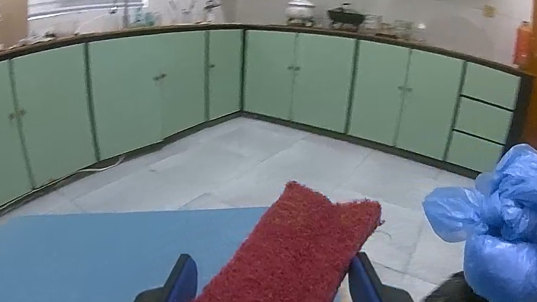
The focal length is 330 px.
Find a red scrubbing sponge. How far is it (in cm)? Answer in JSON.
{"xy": [287, 285], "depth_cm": 10.4}
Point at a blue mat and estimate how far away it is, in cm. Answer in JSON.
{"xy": [58, 285], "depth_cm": 34.7}
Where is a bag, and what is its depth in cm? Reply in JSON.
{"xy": [528, 227], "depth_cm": 13.4}
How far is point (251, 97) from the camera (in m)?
2.716
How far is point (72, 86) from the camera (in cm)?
143.4
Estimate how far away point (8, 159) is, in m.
1.225
